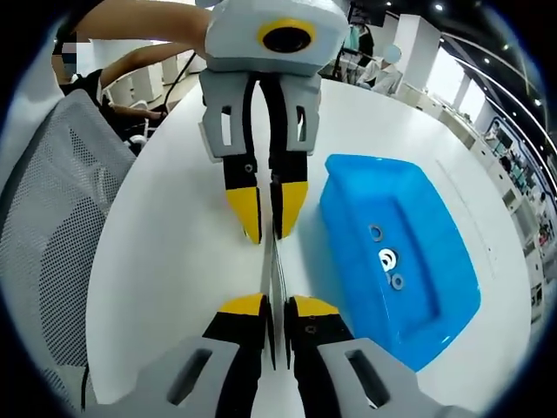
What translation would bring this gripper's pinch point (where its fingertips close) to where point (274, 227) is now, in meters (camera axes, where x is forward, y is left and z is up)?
(0.023, 0.008, 0.050)

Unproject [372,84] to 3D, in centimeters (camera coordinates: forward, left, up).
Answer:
(150.4, -103.9, 145.2)

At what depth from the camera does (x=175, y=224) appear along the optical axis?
0.485 feet

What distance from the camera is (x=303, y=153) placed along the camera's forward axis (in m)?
0.124

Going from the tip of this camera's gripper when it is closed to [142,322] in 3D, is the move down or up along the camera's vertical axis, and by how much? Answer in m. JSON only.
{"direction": "down", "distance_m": 0.024}

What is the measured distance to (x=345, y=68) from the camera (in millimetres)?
1533

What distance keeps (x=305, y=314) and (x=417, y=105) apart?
4235 millimetres

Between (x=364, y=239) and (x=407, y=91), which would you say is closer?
(x=364, y=239)

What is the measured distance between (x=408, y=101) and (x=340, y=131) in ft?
12.602

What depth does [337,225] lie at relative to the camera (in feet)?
0.461

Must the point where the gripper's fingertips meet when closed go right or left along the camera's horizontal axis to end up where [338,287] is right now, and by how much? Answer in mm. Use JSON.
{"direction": "right", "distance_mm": 42}

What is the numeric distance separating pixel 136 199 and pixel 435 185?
439 millimetres

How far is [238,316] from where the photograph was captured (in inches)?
3.00

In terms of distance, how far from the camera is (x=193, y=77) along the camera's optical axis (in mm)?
2880

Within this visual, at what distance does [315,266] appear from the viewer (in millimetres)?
140

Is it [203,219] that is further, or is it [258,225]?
[203,219]

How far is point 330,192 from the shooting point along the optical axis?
14.7cm

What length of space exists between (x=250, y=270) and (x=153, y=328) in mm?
94

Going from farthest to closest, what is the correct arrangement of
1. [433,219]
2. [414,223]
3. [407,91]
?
[407,91]
[414,223]
[433,219]

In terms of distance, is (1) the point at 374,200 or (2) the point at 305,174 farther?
(1) the point at 374,200

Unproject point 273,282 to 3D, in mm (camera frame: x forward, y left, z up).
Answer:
(130, 5, -52)

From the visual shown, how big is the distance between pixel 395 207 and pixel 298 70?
0.574 ft

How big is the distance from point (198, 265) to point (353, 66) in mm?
2287

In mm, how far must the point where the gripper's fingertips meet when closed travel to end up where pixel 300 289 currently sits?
13

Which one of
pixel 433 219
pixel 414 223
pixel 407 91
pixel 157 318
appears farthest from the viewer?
pixel 407 91

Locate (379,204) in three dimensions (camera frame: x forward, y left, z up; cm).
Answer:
(18.4, -11.1, 1.0)

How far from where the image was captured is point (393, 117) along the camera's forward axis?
389 millimetres
